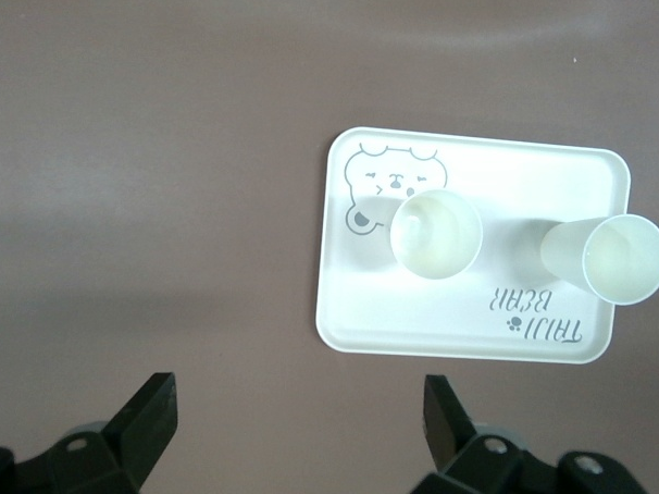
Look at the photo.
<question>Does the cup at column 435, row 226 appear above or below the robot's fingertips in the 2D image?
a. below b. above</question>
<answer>b. above</answer>
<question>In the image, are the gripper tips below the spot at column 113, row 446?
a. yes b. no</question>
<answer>b. no</answer>
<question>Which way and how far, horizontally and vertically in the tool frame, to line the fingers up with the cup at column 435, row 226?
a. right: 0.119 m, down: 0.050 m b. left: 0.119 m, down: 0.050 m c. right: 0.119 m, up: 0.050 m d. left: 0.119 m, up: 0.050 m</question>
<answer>c. right: 0.119 m, up: 0.050 m</answer>
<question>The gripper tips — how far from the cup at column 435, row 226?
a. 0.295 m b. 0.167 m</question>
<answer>a. 0.295 m</answer>
